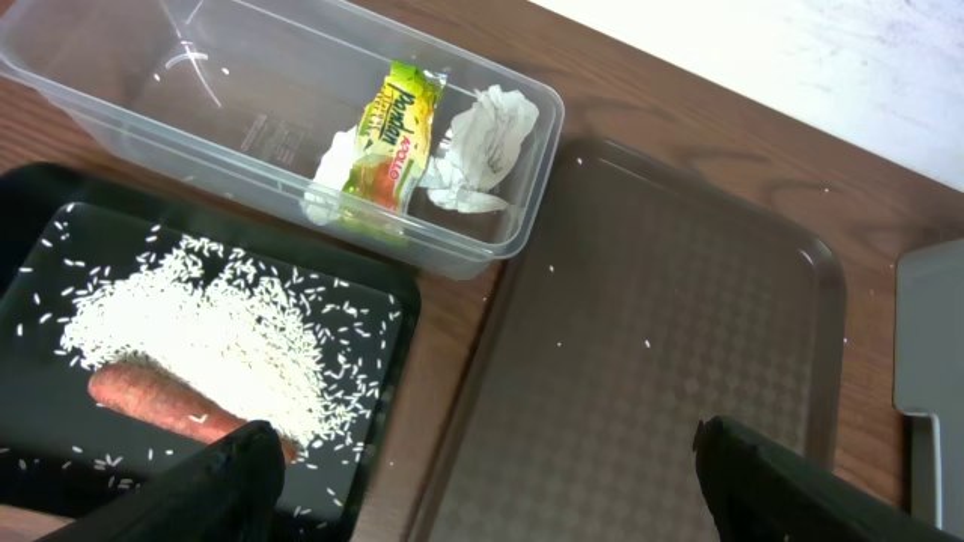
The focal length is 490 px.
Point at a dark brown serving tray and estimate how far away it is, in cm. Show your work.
Pixel: (665, 325)
Edge pixels: (486, 332), (832, 455)
Size in pixels = sqrt((832 - 486)^2 + (455 - 332)^2) = 367 px
Actual size: about 30.5 cm
Distance = focal length * actual size / size in pixels = 490 * 30.5 / 367 = 40.7 cm
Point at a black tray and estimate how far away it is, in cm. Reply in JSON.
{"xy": [51, 419], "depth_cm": 30.1}
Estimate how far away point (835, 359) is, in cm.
42.9
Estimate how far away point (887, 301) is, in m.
0.47
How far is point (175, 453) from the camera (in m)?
0.31
